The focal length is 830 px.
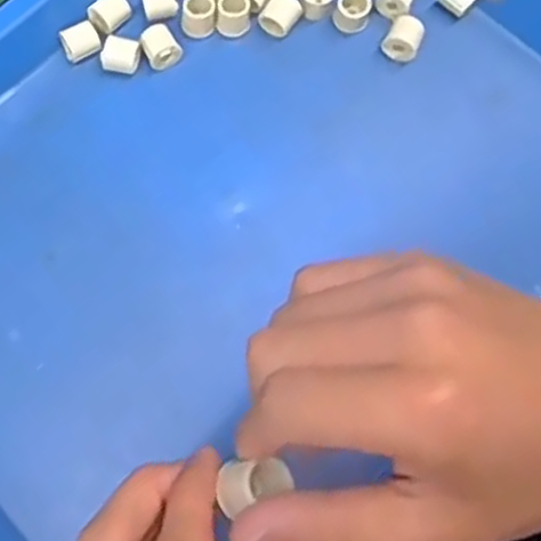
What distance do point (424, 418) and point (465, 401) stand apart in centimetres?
1.2

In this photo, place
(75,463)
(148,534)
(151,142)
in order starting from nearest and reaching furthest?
(148,534)
(75,463)
(151,142)

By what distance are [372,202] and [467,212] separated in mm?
51

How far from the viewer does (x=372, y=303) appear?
268 millimetres

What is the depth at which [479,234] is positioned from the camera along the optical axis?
1.532 ft

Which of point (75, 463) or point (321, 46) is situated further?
point (321, 46)

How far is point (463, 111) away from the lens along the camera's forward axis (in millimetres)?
484

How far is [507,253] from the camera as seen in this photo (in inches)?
18.29

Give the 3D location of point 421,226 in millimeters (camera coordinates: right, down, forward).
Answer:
(81, -25, 467)

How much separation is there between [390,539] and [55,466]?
0.206 m

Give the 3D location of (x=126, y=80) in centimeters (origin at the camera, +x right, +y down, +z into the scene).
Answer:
(-8.3, -10.9, 46.3)

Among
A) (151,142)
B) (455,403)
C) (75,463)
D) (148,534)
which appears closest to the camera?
(455,403)

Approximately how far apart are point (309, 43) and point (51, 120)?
15.8 cm

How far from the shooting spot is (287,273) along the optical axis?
449 millimetres

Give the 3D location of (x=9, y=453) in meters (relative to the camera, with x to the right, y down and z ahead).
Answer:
(-0.130, 0.091, 0.417)

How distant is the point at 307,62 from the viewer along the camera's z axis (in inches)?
18.83

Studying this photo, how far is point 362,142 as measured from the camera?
47.2 centimetres

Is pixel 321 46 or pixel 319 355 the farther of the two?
pixel 321 46

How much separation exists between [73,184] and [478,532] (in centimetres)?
28.3

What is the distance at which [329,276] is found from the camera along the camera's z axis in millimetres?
299

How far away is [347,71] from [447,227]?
105mm

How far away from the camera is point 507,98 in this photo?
0.487 metres

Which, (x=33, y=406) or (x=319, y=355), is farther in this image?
(x=33, y=406)
